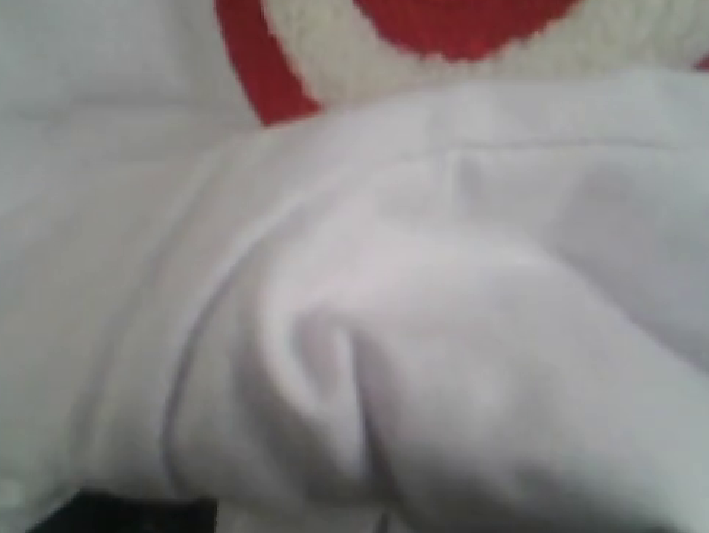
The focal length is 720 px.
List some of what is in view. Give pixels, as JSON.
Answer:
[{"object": "cloth", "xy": [445, 304]}]

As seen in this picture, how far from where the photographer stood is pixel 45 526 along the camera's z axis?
77 mm

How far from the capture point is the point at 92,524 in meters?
0.08

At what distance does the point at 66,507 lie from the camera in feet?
0.27

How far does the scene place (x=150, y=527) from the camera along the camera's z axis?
0.09 m
